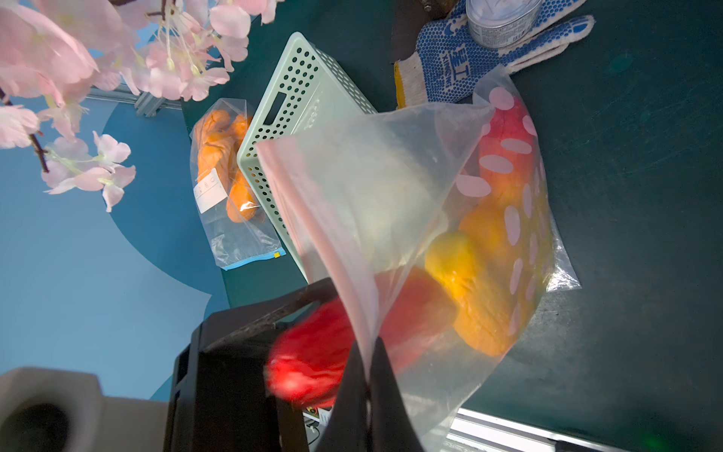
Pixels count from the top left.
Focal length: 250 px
### Give me the depth of the point at (313,26).
438 millimeters

### Give me the depth of the point at (241,121).
502 millimeters

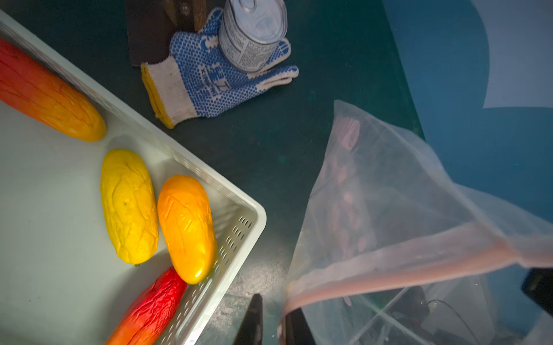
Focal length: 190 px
### Give me the depth of the yellow mango at (128,206).
200 millimeters

### Give me the depth of the can at (255,33).
219 millimeters

